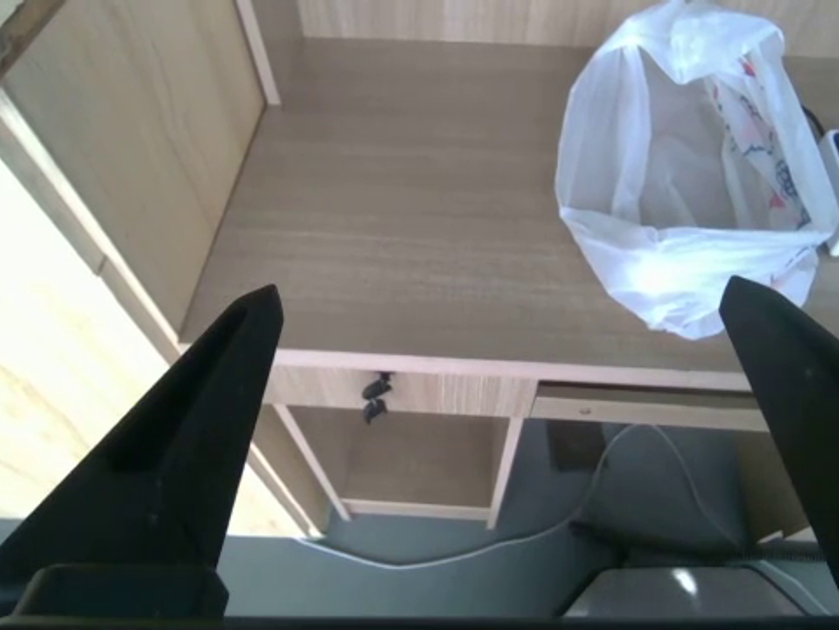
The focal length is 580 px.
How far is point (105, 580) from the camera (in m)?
0.07
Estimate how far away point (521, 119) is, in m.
0.66
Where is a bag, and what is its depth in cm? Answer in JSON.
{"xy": [691, 177], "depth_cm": 58.9}
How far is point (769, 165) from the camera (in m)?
0.53
